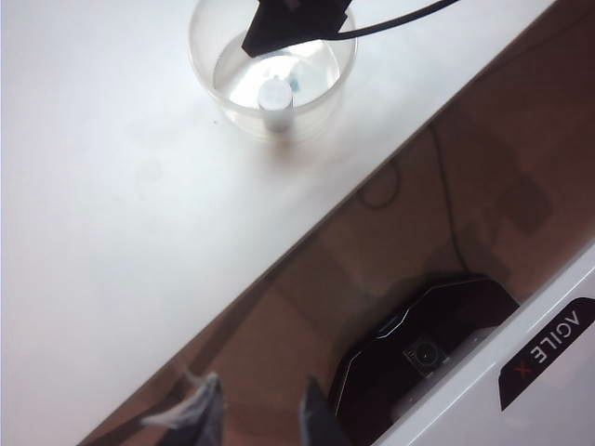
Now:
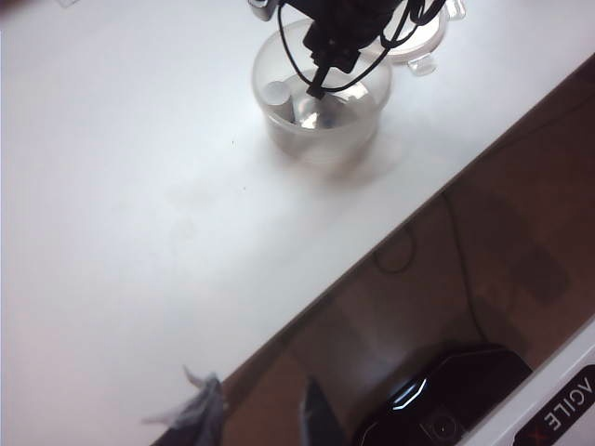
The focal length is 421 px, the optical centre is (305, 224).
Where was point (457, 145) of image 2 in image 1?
[449, 68]
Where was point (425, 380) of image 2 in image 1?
[407, 311]
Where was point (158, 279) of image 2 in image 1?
[126, 225]
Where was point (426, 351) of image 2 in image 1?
[409, 283]
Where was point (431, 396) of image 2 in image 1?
[414, 325]
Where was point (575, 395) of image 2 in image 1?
[561, 328]
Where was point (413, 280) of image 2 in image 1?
[397, 214]
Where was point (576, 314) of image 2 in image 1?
[557, 242]
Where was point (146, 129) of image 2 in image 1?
[99, 56]
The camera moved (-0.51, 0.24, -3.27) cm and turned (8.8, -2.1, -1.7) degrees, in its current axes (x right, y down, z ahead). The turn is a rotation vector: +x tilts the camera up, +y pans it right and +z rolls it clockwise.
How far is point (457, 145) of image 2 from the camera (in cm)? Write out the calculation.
Same point in image 1: (449, 68)
Lens distortion: small
Corrected for the turn = (449, 68) rotated by (-8.8, 2.1, 1.7) degrees = (463, 141)
Disparity in x = 463 - 457 = 6 px, too small to triangulate
Depth by eye: about 50.9 cm
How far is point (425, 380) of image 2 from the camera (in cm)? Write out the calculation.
Same point in image 1: (407, 311)
Lens distortion: small
Corrected for the turn = (407, 311) rotated by (-8.8, 2.1, 1.7) degrees = (425, 386)
Disparity in y = 386 - 380 = 6 px, too small to triangulate
Depth by eye: about 100.8 cm
